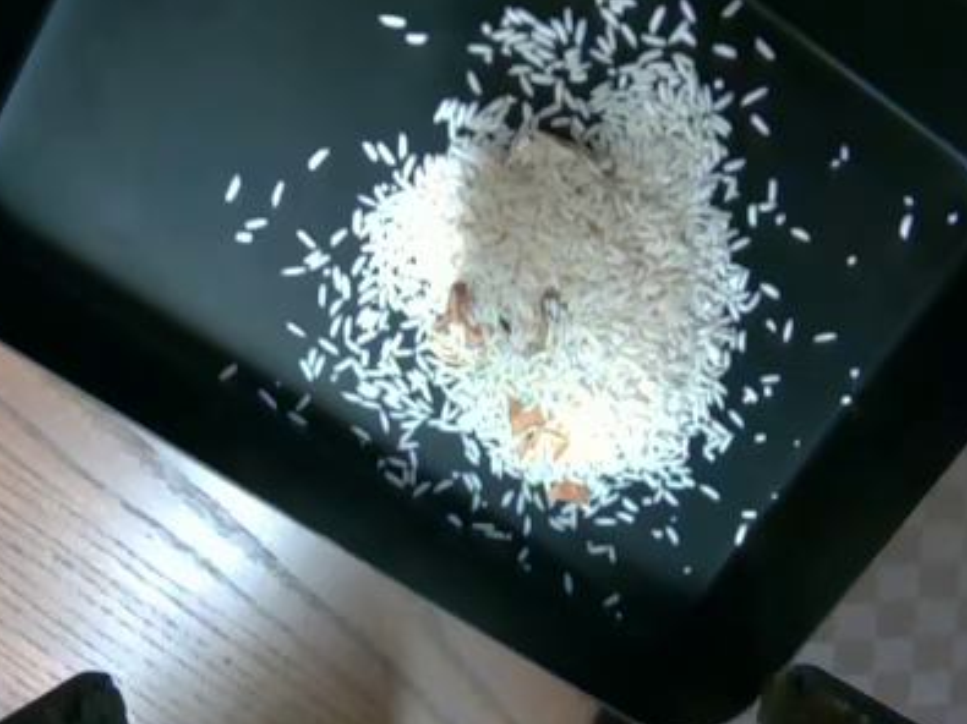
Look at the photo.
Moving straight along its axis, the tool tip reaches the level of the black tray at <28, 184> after 15.9 cm.
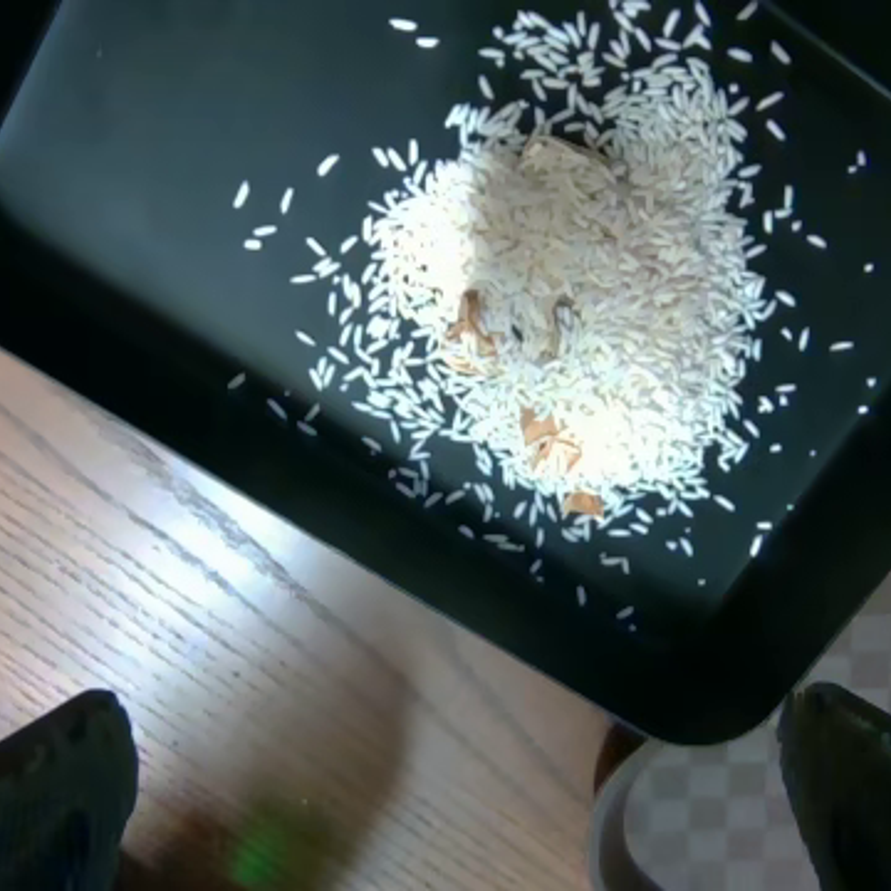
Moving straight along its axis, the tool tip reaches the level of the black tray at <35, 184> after 15.9 cm.
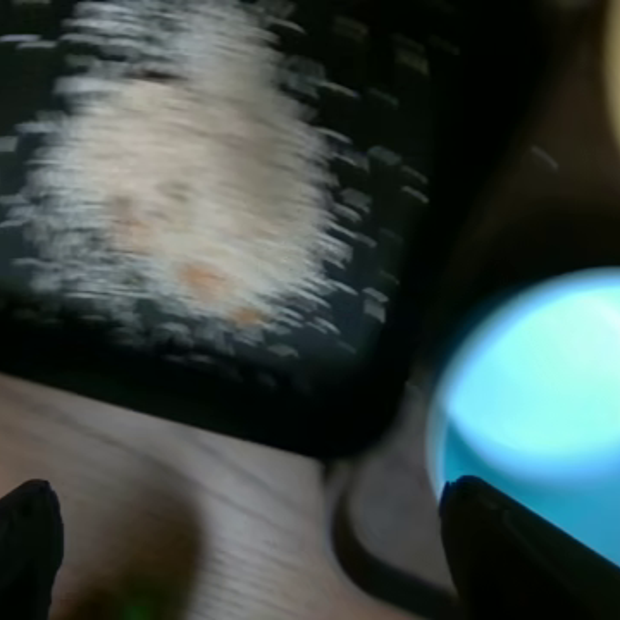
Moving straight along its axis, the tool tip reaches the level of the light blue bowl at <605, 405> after 12.8 cm.
